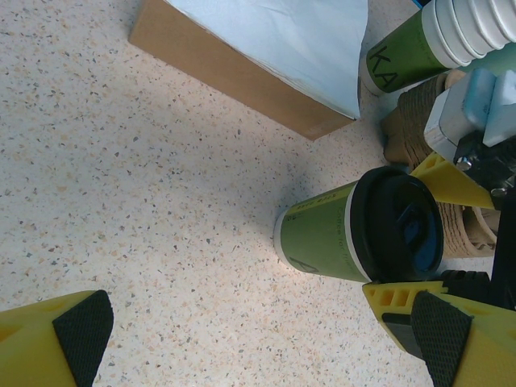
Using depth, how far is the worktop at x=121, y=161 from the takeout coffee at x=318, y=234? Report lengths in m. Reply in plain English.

From the worktop at x=121, y=161 to the takeout coffee at x=318, y=234 it is 0.154 m.

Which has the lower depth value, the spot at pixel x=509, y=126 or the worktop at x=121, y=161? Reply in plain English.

Of the two, the spot at pixel x=509, y=126 and the worktop at x=121, y=161, the one nearest the camera is the spot at pixel x=509, y=126.

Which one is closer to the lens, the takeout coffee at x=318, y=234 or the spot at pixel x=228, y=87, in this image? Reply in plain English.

Depth-wise, of the takeout coffee at x=318, y=234 and the spot at pixel x=228, y=87, the nearer is the takeout coffee at x=318, y=234.

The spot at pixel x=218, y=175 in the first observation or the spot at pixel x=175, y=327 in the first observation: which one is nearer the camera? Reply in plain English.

Checking the spot at pixel x=218, y=175 in the first observation against the spot at pixel x=175, y=327 in the first observation, the one with less depth is the spot at pixel x=175, y=327 in the first observation.

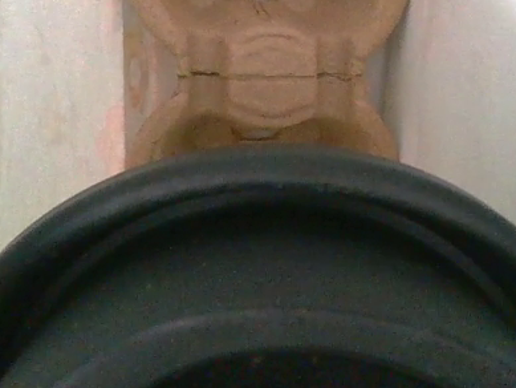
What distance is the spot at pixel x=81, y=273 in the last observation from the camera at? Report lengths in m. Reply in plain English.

The depth of the spot at pixel x=81, y=273 in the last observation is 0.068 m.

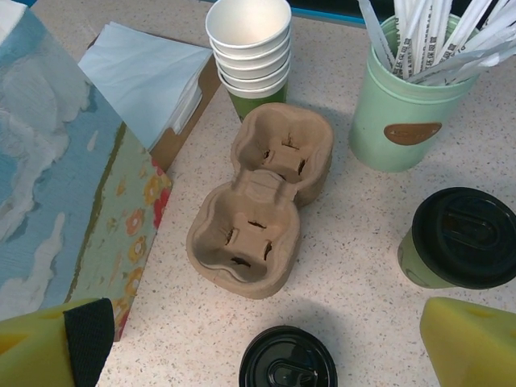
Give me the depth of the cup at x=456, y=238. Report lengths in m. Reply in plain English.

The camera sees the cup at x=456, y=238 at a depth of 0.256 m.

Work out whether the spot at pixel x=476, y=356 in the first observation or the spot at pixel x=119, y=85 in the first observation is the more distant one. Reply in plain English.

Given the spot at pixel x=476, y=356 in the first observation and the spot at pixel x=119, y=85 in the first observation, the farther one from the lens is the spot at pixel x=119, y=85 in the first observation.

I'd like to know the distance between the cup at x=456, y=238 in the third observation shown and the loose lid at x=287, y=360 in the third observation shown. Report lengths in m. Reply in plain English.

A straight line from the cup at x=456, y=238 in the third observation shown to the loose lid at x=287, y=360 in the third observation shown would be 0.189 m long.

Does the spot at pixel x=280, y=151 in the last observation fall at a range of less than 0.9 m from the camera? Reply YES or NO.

YES

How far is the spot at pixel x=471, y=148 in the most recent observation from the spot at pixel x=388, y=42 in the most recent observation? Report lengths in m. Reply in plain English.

The direct distance between the spot at pixel x=471, y=148 in the most recent observation and the spot at pixel x=388, y=42 in the most recent observation works out to 0.196 m.

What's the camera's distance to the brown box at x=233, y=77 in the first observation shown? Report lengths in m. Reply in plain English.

Relative to the camera, the brown box at x=233, y=77 in the first observation shown sits at a depth of 0.265 m.

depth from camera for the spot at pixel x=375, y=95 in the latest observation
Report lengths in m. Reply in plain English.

The spot at pixel x=375, y=95 in the latest observation is at a depth of 0.328 m.

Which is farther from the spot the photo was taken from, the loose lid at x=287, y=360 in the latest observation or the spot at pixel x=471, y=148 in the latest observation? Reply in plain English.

Checking the loose lid at x=287, y=360 in the latest observation against the spot at pixel x=471, y=148 in the latest observation, the farther from the camera turns out to be the spot at pixel x=471, y=148 in the latest observation.

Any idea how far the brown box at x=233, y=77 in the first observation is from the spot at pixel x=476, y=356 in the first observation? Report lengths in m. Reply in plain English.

In the real scene, the brown box at x=233, y=77 in the first observation and the spot at pixel x=476, y=356 in the first observation are separated by 0.248 m, point to point.

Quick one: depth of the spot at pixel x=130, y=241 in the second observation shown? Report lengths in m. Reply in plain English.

The spot at pixel x=130, y=241 in the second observation shown appears at a camera distance of 0.066 m.

